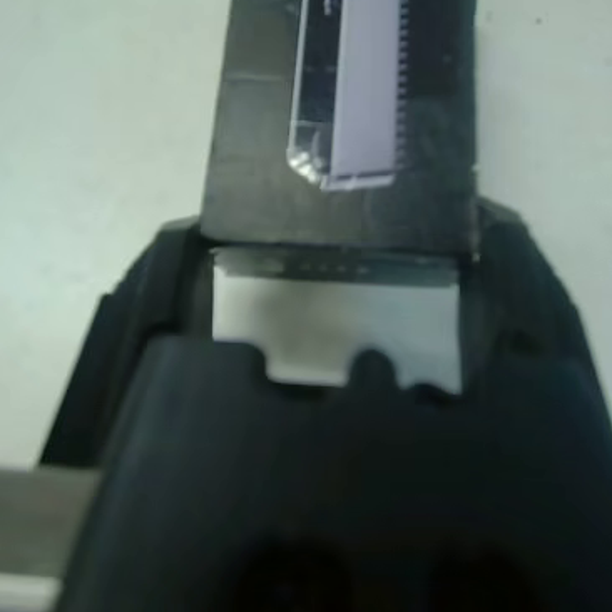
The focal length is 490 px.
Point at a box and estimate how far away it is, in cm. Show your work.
Position in the image: (340, 176)
Endpoints: (223, 68), (472, 68)
Apparent size = 472 - 223 = 249 px
Actual size: about 5.1 cm
Depth = focal length * actual size / apparent size = 490 * 5.1 / 249 = 10.0 cm
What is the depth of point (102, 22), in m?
0.18
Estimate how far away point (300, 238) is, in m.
0.09
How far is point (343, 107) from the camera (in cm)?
9.8
